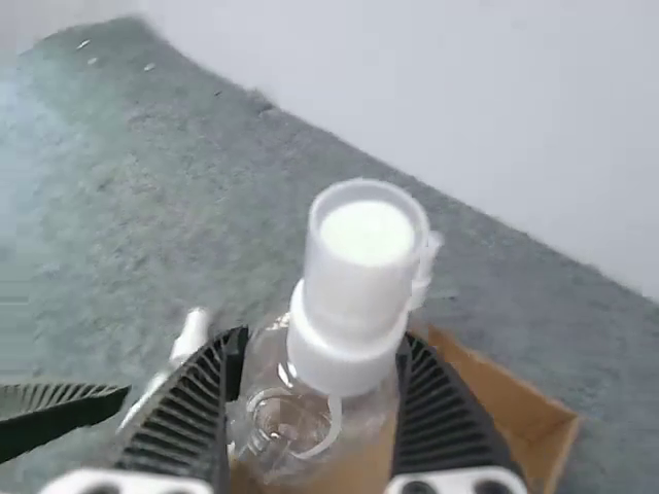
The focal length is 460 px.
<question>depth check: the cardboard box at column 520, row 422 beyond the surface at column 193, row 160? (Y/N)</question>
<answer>N</answer>
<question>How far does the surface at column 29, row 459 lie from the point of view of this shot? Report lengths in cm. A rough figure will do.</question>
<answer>approximately 29 cm</answer>
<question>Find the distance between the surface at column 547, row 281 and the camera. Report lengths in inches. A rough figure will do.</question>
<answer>approximately 20 in</answer>
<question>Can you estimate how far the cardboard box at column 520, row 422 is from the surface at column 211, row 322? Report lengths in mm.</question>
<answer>approximately 262 mm</answer>
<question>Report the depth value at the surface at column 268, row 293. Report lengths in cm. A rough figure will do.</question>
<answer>approximately 42 cm</answer>
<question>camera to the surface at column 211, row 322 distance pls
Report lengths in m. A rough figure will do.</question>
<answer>approximately 0.39 m</answer>
